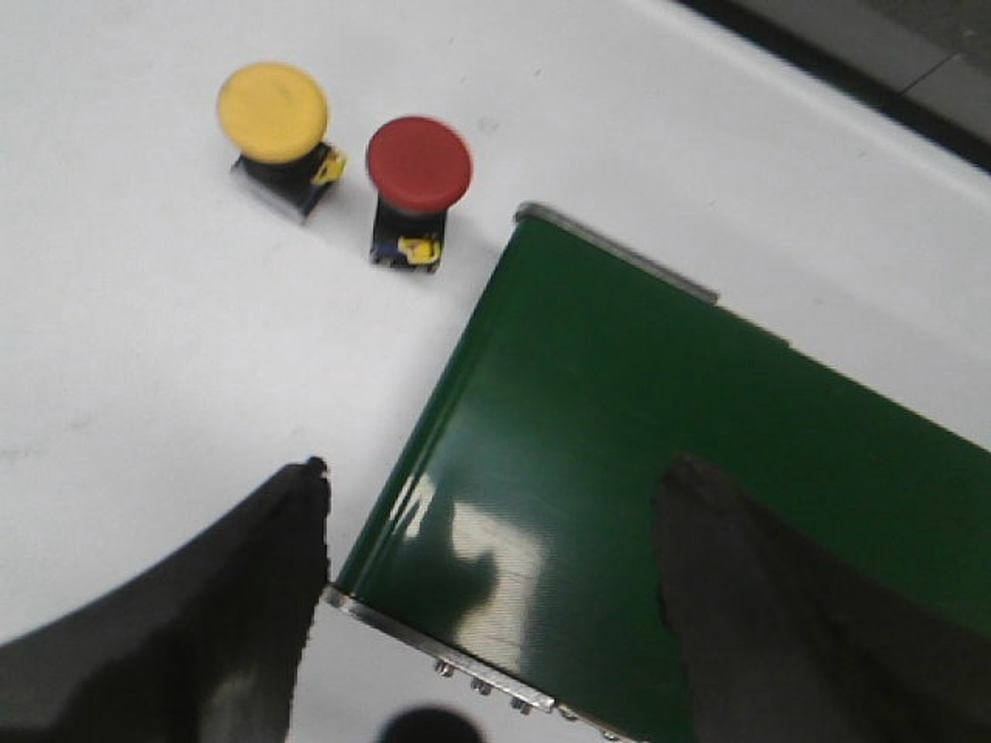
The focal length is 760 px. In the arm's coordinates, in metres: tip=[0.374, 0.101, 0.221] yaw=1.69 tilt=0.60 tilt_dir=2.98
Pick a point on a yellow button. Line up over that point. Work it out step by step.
Yellow button: at (273, 112)
Spot straight below the gripper: (399, 528)
Error right in the picture ≈ -0.052 m
Error up in the picture ≈ 0.142 m
Picture right, in the arm's axes = (cos(yaw), sin(yaw)) = (cos(1.69), sin(1.69)) = (-0.119, 0.993)
Picture up, in the arm's axes = (-sin(yaw), cos(yaw)) = (-0.993, -0.119)
Move = error right · picture right + error up · picture up = -0.052 · (-0.119, 0.993) + 0.142 · (-0.993, -0.119) = (-0.135, -0.069) m
Target = tip + move = (0.374, 0.101) + (-0.135, -0.069) = (0.239, 0.032) m
Distance to move = √((-0.135)² + (-0.069)²) = 0.152 m
Lined up to begin with (within 0.02 m)? 0.152 ≥ 0.02, so no
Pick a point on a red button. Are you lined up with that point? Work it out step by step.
Red button: at (418, 158)
Spot straight below the gripper: (399, 528)
Error right in the picture ≈ -0.001 m
Error up in the picture ≈ 0.129 m
Picture right, in the arm's axes = (cos(yaw), sin(yaw)) = (cos(1.69), sin(1.69)) = (-0.119, 0.993)
Picture up, in the arm's axes = (-sin(yaw), cos(yaw)) = (-0.993, -0.119)
Move = error right · picture right + error up · picture up = -0.001 · (-0.119, 0.993) + 0.129 · (-0.993, -0.119) = (-0.128, -0.016) m
Target = tip + move = (0.374, 0.101) + (-0.128, -0.016) = (0.246, 0.085) m
Distance to move = √((-0.128)² + (-0.016)²) = 0.129 m
Lined up (within 0.02 m)? 0.129 ≥ 0.02, so no
